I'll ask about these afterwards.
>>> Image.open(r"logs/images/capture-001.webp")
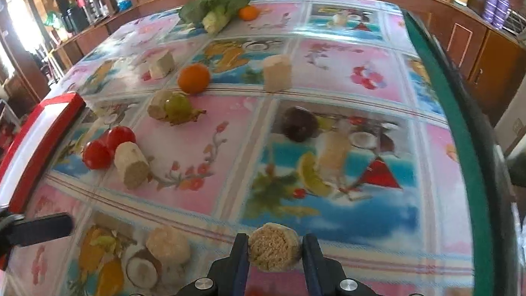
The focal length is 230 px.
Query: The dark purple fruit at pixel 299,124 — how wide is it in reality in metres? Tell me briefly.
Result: Around 0.030 metres, I'd say.
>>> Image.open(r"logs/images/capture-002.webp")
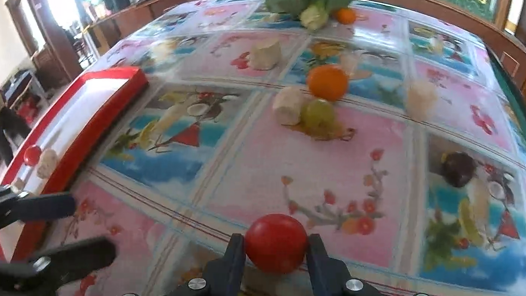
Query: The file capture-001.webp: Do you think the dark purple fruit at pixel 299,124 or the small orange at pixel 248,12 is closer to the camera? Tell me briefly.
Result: I'd say the dark purple fruit.
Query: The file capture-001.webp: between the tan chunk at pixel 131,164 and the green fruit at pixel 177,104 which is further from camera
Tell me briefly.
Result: The more distant is the green fruit.
